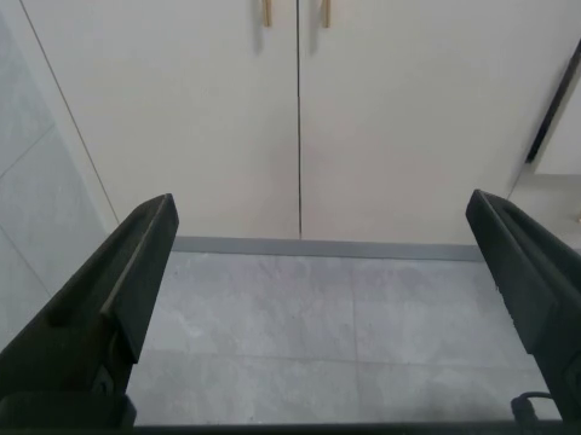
(1) Depth of the grey floor near column 309, row 315 from the viewer (meters)?
Solution: 0.872 m
(2) What's the z-distance of the spot at column 438, row 209 from the camera (meters)?
Solution: 0.800 m
(3) Need depth of the closed double doors near column 297, row 109 from the camera. I need it in meters.
Solution: 0.668 m
(4) Please tell me the depth of the spot at column 386, row 390 as seen from the camera. I need it in meters.
Solution: 0.742 m
(5) Of the spot at column 470, row 90 and the spot at column 249, row 417, which one is farther from the camera?
Solution: The spot at column 249, row 417
(6) Tell me the distance from the viewpoint to the spot at column 259, row 372. I need it in meters.
Solution: 0.776 m
(7) How far away from the viewer does the spot at column 143, row 54 sit (meters)?
Solution: 0.621 m
